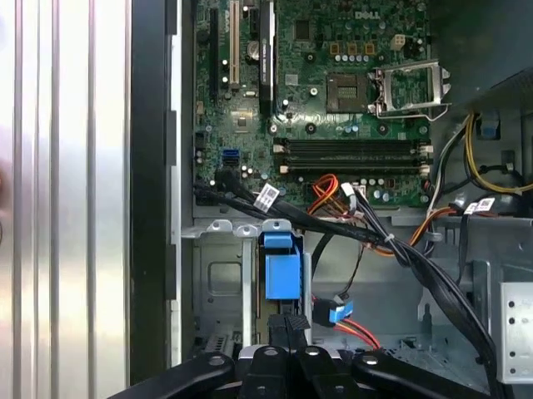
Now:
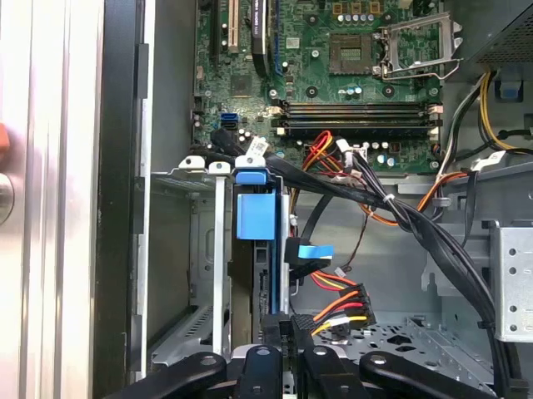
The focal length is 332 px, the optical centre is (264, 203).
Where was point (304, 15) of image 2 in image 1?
[302, 52]
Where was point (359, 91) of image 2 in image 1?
[355, 128]
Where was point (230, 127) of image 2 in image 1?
[232, 163]
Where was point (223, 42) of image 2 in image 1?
[224, 79]
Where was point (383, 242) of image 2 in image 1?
[378, 269]
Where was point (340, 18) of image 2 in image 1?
[337, 58]
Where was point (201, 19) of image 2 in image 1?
[199, 53]
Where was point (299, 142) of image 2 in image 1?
[300, 179]
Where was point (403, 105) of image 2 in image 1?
[396, 143]
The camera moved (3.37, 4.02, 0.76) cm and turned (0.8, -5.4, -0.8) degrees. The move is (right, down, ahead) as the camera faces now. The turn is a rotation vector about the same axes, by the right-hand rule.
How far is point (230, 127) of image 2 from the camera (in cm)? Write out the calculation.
Same point in image 1: (232, 163)
Lens distortion: small
Corrected for the turn = (232, 163) rotated by (-0.8, 5.4, 0.8) degrees = (264, 168)
Disparity in y = 168 − 127 = 41 px
Pixels from centre = 168 − 203 = -35 px
Depth = (focal length × move down − pixels from centre × move ahead) / disparity = (332 × 4.02 − (-35) × 0.76) / 41 = (1334.64 − (-26.6)) / 41 = 1361.24 / 41 = 33.2 cm
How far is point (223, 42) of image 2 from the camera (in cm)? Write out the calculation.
Same point in image 1: (224, 79)
Lens distortion: small
Corrected for the turn = (224, 79) rotated by (-0.8, 5.4, 0.8) degrees = (257, 85)
Disparity in y = 85 − 42 = 43 px
Pixels from centre = 85 − 203 = -118 px
Depth = (focal length × move down − pixels from centre × move ahead) / disparity = (332 × 4.02 − (-118) × 0.76) / 43 = (1334.64 − (-89.68)) / 43 = 1424.32 / 43 = 33.1 cm
